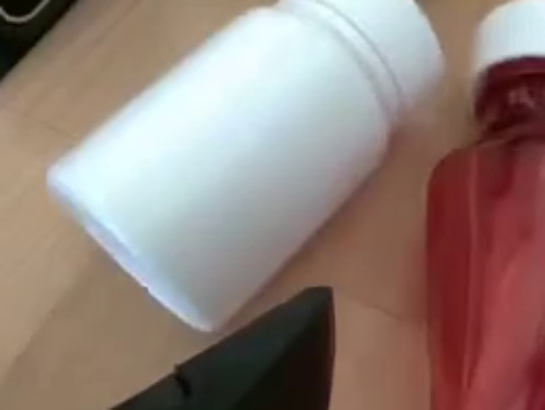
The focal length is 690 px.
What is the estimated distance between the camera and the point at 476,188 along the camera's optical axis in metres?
0.117

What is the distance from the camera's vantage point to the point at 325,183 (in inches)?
5.10

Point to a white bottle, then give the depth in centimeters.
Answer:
(240, 130), 12.2 centimeters

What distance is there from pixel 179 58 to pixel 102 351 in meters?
0.067

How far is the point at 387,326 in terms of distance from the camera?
0.135 meters

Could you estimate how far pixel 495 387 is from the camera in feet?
0.327

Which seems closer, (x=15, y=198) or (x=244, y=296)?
(x=244, y=296)

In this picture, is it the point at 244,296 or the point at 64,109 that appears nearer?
the point at 244,296

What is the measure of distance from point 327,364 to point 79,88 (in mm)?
94

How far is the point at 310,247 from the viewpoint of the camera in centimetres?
14.4

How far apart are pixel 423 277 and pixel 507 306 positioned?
0.114ft

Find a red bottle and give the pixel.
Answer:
(537,300)

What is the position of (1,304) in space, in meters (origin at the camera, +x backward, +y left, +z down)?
(-0.145, 0.050, 0.019)

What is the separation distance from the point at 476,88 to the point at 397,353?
56mm

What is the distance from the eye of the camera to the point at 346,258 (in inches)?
5.59

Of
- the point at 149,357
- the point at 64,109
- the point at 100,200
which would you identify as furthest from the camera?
the point at 64,109

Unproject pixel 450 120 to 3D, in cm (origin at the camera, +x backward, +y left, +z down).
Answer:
(-15.4, -4.1, -1.9)

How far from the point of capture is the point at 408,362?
0.433 ft

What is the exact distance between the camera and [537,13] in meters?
0.131
